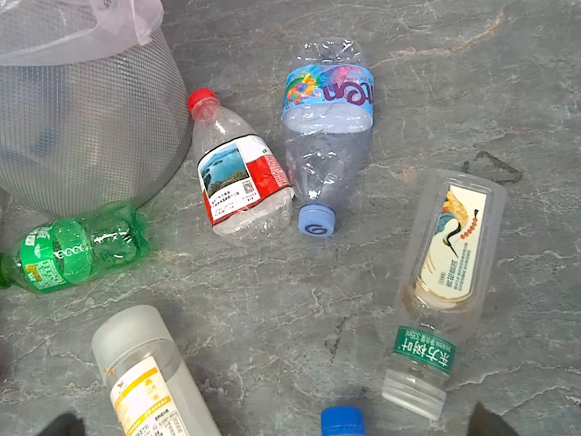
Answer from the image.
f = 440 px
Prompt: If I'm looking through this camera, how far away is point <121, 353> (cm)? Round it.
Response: 33 centimeters.

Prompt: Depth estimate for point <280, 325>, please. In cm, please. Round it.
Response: 38 centimeters.

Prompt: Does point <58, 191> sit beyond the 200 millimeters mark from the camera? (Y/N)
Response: Y.

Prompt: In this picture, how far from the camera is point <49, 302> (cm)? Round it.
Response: 43 centimeters.

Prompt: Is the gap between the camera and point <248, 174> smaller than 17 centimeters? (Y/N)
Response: N.

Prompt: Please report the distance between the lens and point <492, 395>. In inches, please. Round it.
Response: 13 inches.

